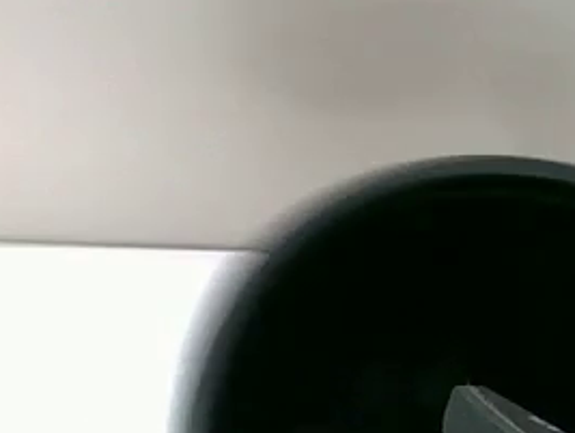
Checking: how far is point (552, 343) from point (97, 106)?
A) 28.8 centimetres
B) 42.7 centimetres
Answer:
A
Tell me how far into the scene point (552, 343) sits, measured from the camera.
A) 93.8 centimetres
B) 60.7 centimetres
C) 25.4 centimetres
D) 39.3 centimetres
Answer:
D
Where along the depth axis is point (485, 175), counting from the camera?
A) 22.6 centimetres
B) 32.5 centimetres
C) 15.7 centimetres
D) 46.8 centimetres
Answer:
B
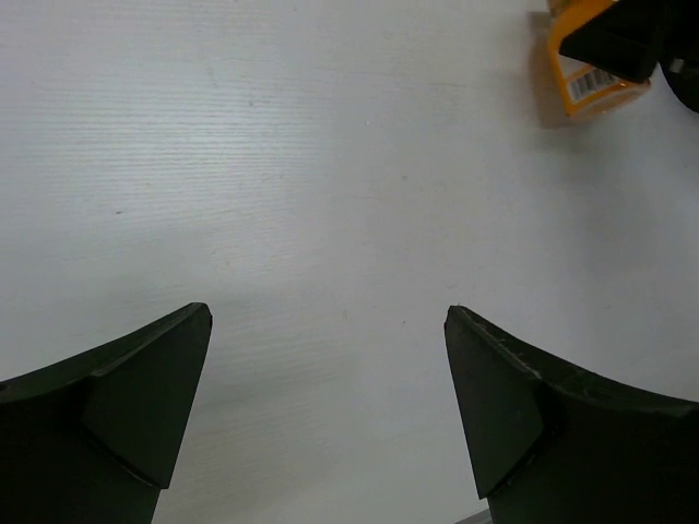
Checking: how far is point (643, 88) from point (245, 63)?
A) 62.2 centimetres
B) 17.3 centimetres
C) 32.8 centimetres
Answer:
C
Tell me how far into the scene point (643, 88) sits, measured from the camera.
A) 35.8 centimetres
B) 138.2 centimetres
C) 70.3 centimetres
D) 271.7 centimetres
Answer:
A
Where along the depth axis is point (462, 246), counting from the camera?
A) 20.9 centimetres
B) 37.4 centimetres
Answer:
B
